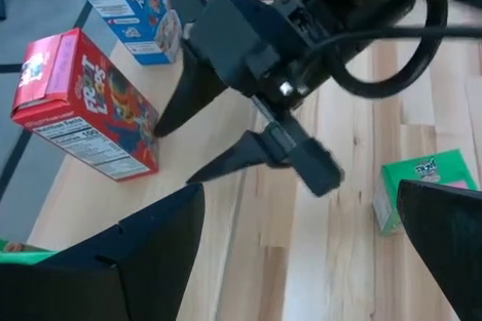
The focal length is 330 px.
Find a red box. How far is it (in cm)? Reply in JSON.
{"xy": [86, 106], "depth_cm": 23.8}
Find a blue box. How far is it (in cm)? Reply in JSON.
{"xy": [127, 3], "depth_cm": 30.3}
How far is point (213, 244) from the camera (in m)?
0.273
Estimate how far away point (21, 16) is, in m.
2.153
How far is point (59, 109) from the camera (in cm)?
22.0
